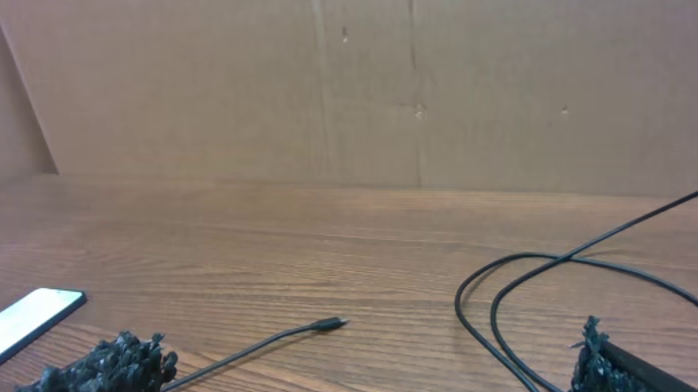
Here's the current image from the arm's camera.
<question>Which is the more distant of the phone at 7,330 and the plain cardboard wall at 346,71?</question>
<answer>the plain cardboard wall</answer>
<question>From this vantage point, how far off is the surface at 106,315?</question>
<answer>457 millimeters</answer>
<question>At what distance from the camera does the surface at 563,274 appear?</question>
<answer>417 millimeters</answer>
<question>Can you measure the phone at 7,330 to the surface at 390,220?</question>
<answer>427 millimeters</answer>
<question>For this photo, is the surface at 43,383 or the surface at 390,220 closer to the camera?</question>
<answer>the surface at 43,383</answer>
<question>What distance separates the surface at 533,83 from the camera?</question>
<answer>542 millimeters</answer>
<question>Which of these is closer to the viewer: the surface at 521,323 or the surface at 2,220?</question>
<answer>the surface at 521,323</answer>
